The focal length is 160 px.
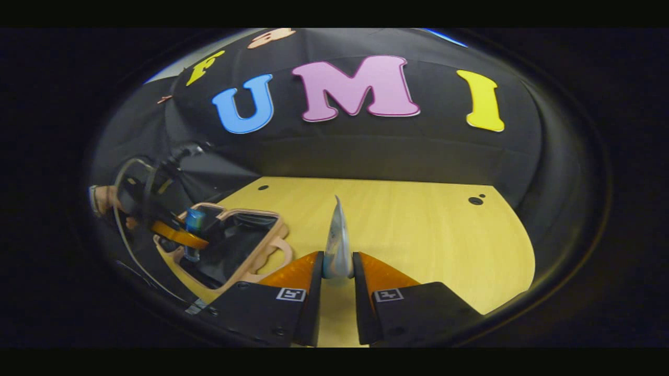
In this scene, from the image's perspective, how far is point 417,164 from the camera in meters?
0.492

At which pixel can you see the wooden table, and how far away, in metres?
(418, 230), 0.347 metres

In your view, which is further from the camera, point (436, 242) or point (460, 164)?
point (460, 164)

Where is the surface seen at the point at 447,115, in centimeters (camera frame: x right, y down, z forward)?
(35.6, -30.7, 31.2)

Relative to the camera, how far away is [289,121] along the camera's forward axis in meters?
0.490

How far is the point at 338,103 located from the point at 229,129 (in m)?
0.513

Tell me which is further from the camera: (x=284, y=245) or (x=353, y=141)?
(x=353, y=141)

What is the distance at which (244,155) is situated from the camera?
63.4 centimetres

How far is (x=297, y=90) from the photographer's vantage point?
0.388 metres

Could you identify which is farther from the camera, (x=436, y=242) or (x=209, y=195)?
(x=209, y=195)

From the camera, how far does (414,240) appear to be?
0.323 meters

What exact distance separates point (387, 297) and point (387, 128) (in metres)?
0.503

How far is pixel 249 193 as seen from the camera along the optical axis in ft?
2.165

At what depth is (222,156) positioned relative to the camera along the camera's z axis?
581 mm

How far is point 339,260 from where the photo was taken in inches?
4.41

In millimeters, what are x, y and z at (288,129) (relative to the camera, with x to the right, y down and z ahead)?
(-172, -302, 515)

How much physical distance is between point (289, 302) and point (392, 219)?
385 mm

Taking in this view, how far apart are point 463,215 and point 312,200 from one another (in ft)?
1.671
